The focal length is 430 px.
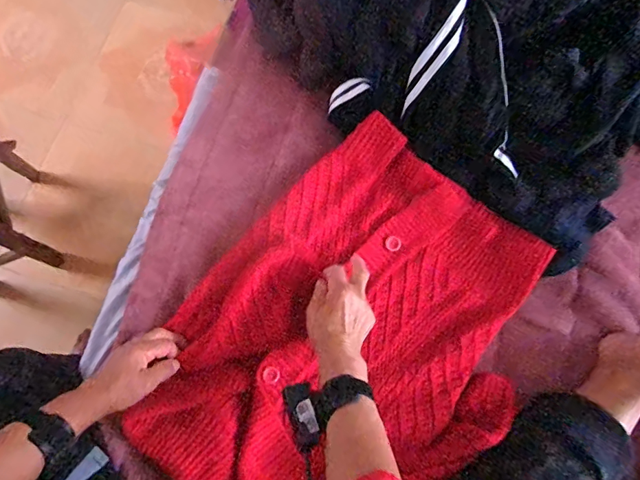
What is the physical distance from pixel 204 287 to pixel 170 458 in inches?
8.82

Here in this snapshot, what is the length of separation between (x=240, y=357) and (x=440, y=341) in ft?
0.94

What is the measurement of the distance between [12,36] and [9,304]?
38.31 inches

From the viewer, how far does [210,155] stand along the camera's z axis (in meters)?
0.69

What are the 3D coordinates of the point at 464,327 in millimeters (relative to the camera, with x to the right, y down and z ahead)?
(210, 128, 630)

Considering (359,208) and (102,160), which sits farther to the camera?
(102,160)

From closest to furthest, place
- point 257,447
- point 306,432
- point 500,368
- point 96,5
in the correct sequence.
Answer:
1. point 306,432
2. point 257,447
3. point 500,368
4. point 96,5

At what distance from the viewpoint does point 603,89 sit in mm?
628

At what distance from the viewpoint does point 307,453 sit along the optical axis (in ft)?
1.49

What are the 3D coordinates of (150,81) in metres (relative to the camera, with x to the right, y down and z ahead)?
(-0.592, -0.553, 1.535)

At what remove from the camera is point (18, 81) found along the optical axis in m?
1.48

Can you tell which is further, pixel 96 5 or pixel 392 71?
pixel 96 5

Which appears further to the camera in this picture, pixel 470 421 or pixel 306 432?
pixel 470 421

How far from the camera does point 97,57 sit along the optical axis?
5.197ft

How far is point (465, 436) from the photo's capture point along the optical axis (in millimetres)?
569

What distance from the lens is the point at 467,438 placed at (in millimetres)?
566

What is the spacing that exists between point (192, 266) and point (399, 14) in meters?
0.48

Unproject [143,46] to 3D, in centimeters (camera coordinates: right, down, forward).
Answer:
(-65.4, -71.5, 162.7)

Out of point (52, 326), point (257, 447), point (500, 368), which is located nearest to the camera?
point (257, 447)

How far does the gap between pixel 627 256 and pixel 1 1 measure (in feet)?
6.70

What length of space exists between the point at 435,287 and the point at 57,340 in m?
1.09

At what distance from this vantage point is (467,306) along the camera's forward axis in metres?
0.64

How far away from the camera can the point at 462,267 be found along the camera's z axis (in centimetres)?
65.6
